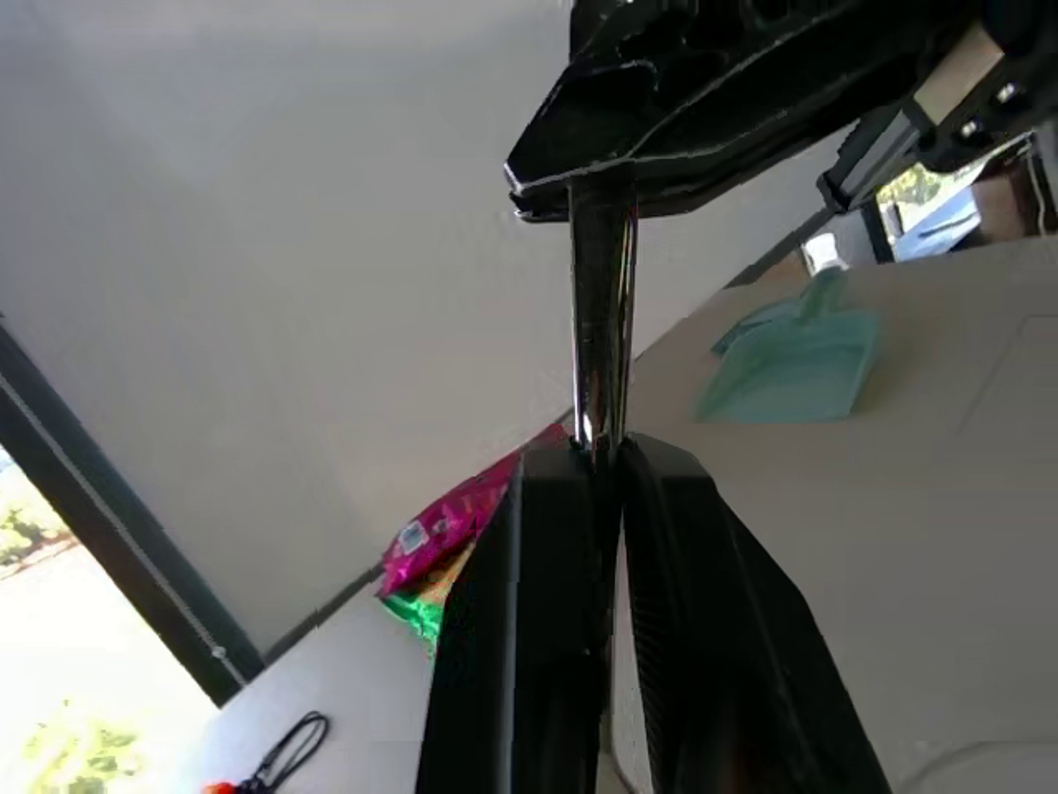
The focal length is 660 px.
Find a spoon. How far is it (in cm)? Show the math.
Pixel: (599, 296)
Opposite edges: (603, 174), (603, 472)
Span in pixels = 472 - 174 = 298 px
Real span ≈ 4.1 cm
Depth = focal length · real span / span in pixels = 660 · 4.1 / 298 = 9.1 cm
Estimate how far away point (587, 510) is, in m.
0.07
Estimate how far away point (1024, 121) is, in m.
0.10
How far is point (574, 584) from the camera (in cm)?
6.5
